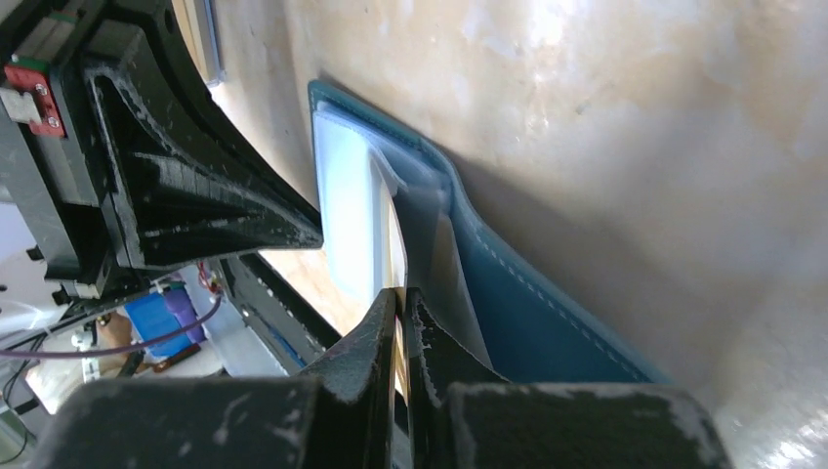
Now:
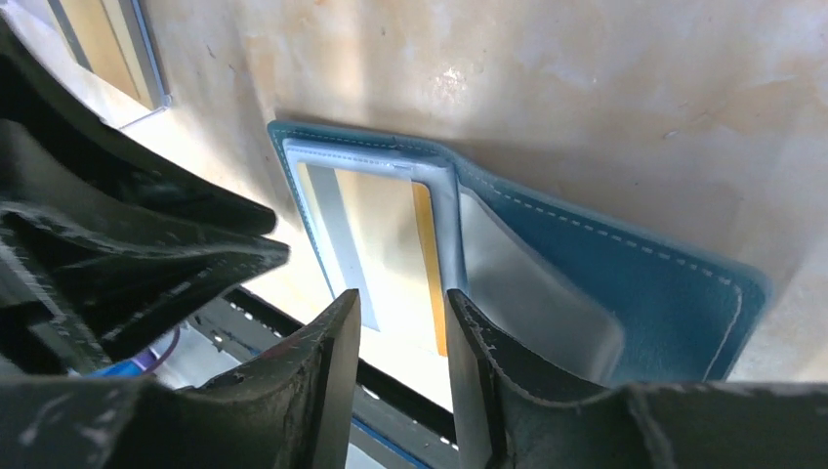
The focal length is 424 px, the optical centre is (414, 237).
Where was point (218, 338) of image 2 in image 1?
[245, 312]
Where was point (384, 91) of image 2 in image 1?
[367, 66]
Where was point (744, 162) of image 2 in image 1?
[648, 139]
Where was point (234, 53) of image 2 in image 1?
[267, 31]
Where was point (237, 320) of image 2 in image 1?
[262, 295]
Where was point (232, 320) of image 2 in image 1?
[259, 295]
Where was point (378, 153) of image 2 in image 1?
[355, 122]
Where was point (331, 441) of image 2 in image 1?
on the gripper
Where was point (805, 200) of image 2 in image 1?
[703, 183]
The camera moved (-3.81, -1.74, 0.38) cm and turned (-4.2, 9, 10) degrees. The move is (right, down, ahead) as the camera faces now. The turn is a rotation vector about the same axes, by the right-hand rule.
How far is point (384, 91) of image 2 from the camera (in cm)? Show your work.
Match in image 1: (367, 66)
Lens distortion: small
Corrected for the turn = (367, 66) rotated by (4.2, -9, -10) degrees = (261, 39)
Shift in x = 261 - 384 = -123 px
Pixels from centre = 261 - 414 = -153 px
Depth = (focal length * move right - pixels from centre * move ahead) / shift = (424 * (-3.81) - (-153) * 0.38) / (-123) = (-1615.44 - (-58.14)) / (-123) = -1557.3 / (-123) = 12.7 cm
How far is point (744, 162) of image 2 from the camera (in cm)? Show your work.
Match in image 1: (648, 139)
Lens distortion: small
Corrected for the turn = (648, 139) rotated by (4.2, -9, -10) degrees = (550, 81)
Shift in x = 550 - 744 = -194 px
Pixels from centre = 550 - 414 = 136 px
Depth = (focal length * move right - pixels from centre * move ahead) / shift = (424 * (-3.81) - 136 * 0.38) / (-194) = (-1615.44 - 51.68) / (-194) = -1667.12 / (-194) = 8.6 cm
